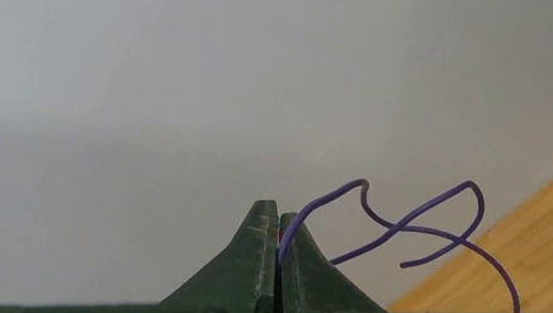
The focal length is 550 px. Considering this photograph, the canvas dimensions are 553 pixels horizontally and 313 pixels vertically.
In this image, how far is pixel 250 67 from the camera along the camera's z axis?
1.431 ft

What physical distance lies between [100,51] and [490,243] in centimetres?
45.2

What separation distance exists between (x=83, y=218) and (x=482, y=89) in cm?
37.8

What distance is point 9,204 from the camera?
0.449m

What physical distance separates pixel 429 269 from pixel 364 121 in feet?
0.755

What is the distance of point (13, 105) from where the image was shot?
40.4 cm

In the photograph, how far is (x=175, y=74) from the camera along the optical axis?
16.66 inches

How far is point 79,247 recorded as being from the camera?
0.489 metres

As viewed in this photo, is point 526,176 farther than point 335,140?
Yes

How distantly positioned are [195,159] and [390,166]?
188 mm

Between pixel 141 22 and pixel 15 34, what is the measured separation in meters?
0.086

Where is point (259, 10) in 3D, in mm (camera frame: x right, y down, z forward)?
(-13, -110, 412)

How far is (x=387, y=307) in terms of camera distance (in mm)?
640

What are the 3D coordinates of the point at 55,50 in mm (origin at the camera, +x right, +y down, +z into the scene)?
(-158, -76, 390)

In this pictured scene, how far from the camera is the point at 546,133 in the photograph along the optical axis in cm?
55.8

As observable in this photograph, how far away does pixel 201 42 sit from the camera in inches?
16.31

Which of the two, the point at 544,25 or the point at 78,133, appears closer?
the point at 78,133

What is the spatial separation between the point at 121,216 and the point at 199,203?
6.9 centimetres

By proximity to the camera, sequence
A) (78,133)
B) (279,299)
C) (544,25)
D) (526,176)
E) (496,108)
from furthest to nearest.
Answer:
(526,176) > (496,108) > (544,25) > (78,133) > (279,299)

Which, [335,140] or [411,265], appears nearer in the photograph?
[335,140]

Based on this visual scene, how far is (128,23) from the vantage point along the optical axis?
39.4cm

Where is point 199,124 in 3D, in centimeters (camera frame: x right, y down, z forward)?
(-6.3, -2.6, 45.3)

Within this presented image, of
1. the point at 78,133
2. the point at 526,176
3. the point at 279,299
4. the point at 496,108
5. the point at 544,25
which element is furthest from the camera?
the point at 526,176
